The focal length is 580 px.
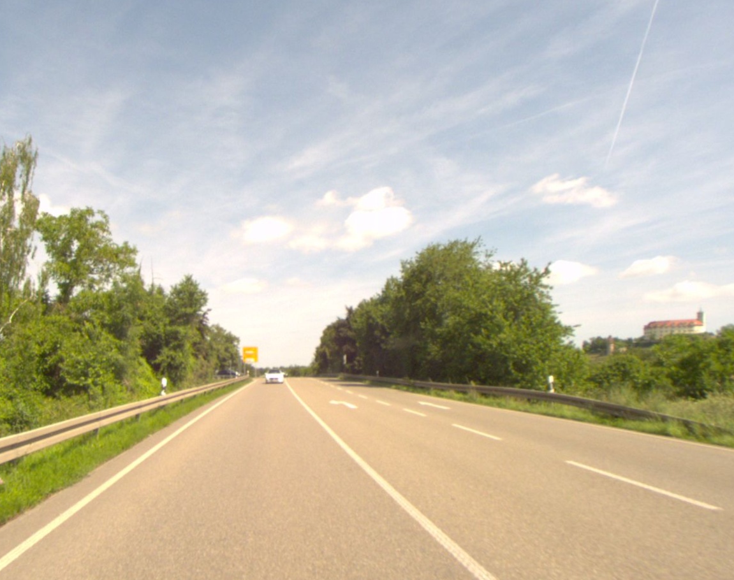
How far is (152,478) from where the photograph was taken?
8.30 metres

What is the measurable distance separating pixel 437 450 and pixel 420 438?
174 centimetres

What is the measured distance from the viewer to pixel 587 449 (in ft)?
39.6

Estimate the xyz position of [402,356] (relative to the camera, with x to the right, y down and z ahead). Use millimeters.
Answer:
(2915, 6545, 57764)

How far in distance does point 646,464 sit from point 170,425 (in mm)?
11399

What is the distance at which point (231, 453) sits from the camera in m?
10.8

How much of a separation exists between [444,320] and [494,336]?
7688 mm

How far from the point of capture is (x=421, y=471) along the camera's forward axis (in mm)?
8962

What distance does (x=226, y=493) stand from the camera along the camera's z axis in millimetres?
7266

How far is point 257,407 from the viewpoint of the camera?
23442 millimetres

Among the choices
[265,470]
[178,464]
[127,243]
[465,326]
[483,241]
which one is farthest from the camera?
[483,241]

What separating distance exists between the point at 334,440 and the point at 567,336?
88.2 feet

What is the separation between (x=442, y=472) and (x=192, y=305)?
36800 millimetres

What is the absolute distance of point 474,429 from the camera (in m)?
15.0

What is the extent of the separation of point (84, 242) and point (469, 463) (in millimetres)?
25325

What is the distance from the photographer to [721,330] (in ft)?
124

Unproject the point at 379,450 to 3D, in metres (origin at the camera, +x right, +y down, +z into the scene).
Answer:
(0.17, 3.09, 11.12)

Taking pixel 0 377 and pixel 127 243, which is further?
pixel 127 243

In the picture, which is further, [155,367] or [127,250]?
[155,367]

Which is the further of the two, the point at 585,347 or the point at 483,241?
the point at 483,241

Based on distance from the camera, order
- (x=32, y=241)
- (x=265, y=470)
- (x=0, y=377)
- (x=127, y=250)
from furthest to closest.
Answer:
(x=127, y=250) > (x=32, y=241) > (x=0, y=377) > (x=265, y=470)

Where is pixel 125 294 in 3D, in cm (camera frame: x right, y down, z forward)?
(-1197, 14, 2714)

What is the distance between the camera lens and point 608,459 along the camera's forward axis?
10784 mm
